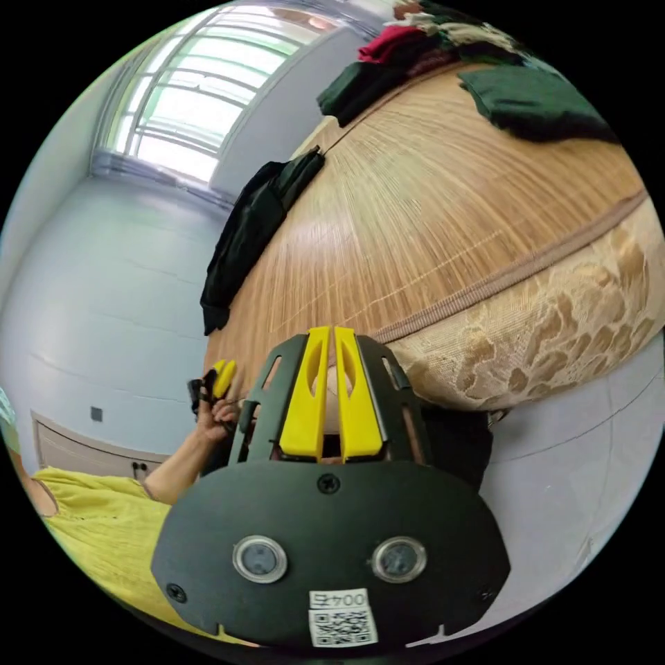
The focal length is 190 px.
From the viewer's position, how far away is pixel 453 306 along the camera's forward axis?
0.459ft

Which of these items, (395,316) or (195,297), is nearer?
(395,316)

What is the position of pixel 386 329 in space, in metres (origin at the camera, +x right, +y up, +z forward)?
(0.055, 0.009, 0.189)

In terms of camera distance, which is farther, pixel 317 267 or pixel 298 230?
pixel 298 230

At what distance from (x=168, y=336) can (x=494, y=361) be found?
1807 millimetres

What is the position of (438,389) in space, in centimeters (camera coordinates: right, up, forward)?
(9.3, -4.5, 14.9)

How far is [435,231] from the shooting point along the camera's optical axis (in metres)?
0.165

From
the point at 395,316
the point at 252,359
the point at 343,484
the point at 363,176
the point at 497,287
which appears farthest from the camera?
the point at 252,359

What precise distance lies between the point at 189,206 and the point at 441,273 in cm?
269.9

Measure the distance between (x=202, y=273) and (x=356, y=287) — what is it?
75.11 inches

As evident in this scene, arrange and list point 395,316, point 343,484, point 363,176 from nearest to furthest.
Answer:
point 343,484
point 395,316
point 363,176

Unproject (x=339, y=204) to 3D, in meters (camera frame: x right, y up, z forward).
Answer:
(0.015, 0.278, 0.342)

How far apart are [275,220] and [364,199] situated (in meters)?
0.435

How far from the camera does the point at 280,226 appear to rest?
1.976 ft

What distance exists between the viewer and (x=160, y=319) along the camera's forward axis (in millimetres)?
1191

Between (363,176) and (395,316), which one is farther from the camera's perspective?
(363,176)

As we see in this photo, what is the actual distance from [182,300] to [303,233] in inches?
60.95

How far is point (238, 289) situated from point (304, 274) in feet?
1.914

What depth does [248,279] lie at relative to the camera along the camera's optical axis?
0.723 meters

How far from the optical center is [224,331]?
0.827 m

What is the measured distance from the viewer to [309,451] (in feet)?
0.192

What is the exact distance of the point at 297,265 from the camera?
404mm

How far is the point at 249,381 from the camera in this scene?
450mm
